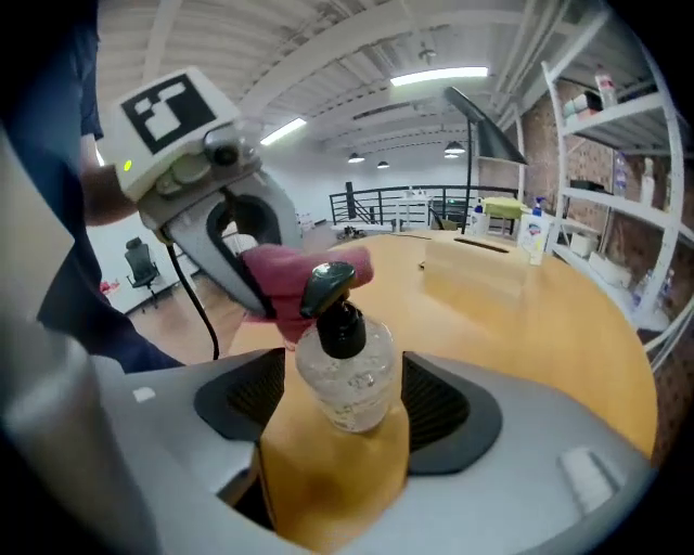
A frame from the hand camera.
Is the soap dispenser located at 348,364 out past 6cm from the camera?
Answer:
yes
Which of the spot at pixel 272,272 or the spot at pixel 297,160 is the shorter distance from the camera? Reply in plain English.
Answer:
The nearer one is the spot at pixel 272,272.
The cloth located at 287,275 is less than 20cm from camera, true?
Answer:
yes
